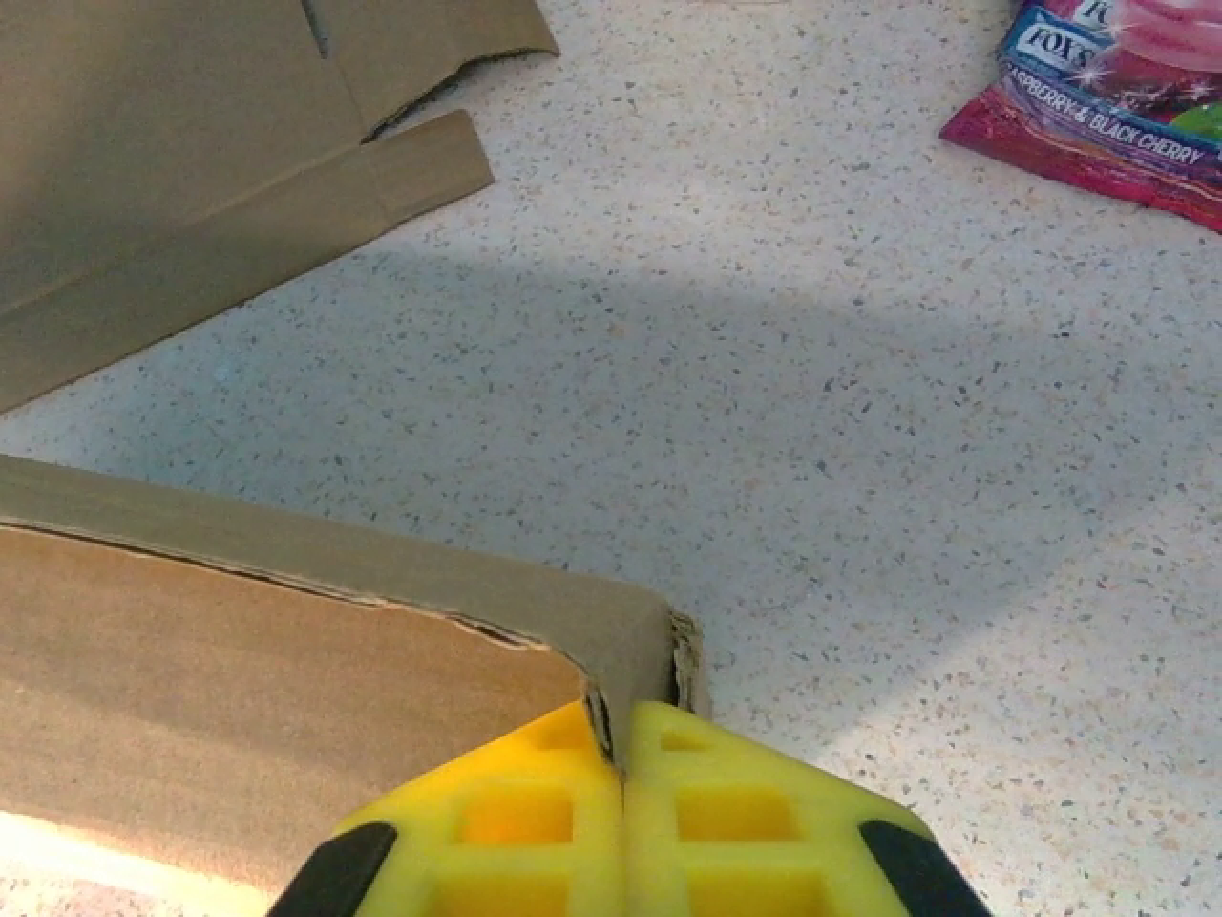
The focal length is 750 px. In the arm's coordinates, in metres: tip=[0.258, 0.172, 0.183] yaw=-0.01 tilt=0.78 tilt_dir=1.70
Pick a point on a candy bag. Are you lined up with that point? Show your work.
Candy bag: pixel (1104, 100)
Going straight down, the gripper lands at: (694, 720)
Error right in the picture ≈ 0.155 m
Error up in the picture ≈ 0.205 m
Picture right, in the arm's axes = (cos(yaw), sin(yaw)) = (cos(-0.01), sin(-0.01)) = (1.000, -0.010)
Picture up, in the arm's axes = (-sin(yaw), cos(yaw)) = (0.010, 1.000)
Move = error right × picture right + error up × picture up = 0.155 × (1.000, -0.010) + 0.205 × (0.010, 1.000) = (0.157, 0.203) m
Target = tip + move = (0.258, 0.172) + (0.157, 0.203) = (0.415, 0.375) m
Distance to move = √(0.157² + 0.203²) = 0.257 m
Lined up (within 0.02 m)? 0.257 ≥ 0.02, so no
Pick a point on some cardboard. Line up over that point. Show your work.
Cardboard: pixel (197, 151)
Going straight down, the gripper lands at: (694, 720)
Error right in the picture ≈ -0.220 m
Error up in the picture ≈ 0.253 m
Picture right, in the arm's axes = (cos(yaw), sin(yaw)) = (cos(-0.01), sin(-0.01)) = (1.000, -0.010)
Picture up, in the arm's axes = (-sin(yaw), cos(yaw)) = (0.010, 1.000)
Move = error right × picture right + error up × picture up = -0.220 × (1.000, -0.010) + 0.253 × (0.010, 1.000) = (-0.217, 0.255) m
Target = tip + move = (0.258, 0.172) + (-0.217, 0.255) = (0.041, 0.427) m
Distance to move = √((-0.217)² + 0.255²) = 0.335 m
Lined up before the move (within 0.02 m)? 0.335 ≥ 0.02, so no
